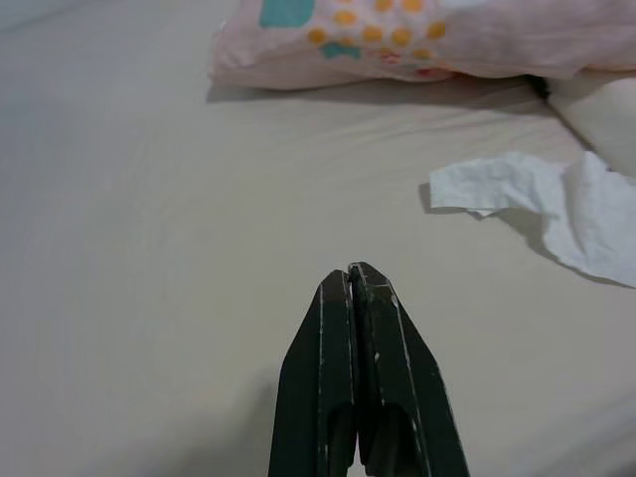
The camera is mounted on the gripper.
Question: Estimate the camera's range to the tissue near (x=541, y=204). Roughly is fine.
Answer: 0.28 meters

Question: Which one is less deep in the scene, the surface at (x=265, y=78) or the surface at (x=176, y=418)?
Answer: the surface at (x=176, y=418)

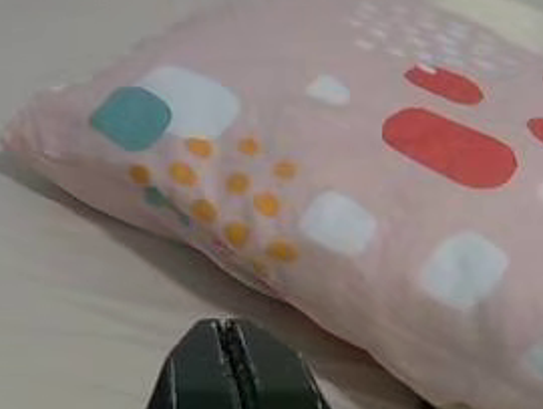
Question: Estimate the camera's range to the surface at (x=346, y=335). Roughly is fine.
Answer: 0.48 meters

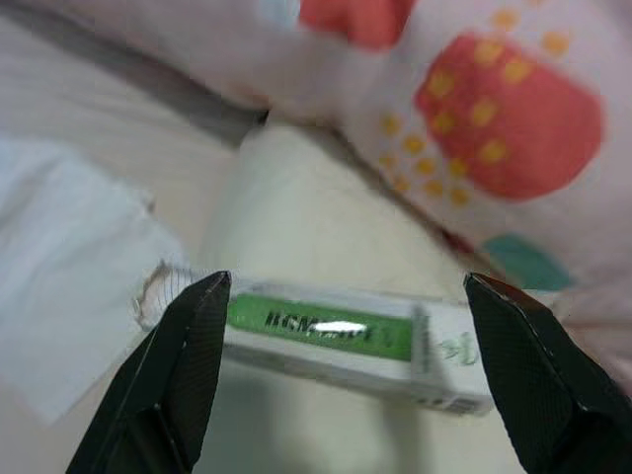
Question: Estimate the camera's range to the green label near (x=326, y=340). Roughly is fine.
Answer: 0.15 meters

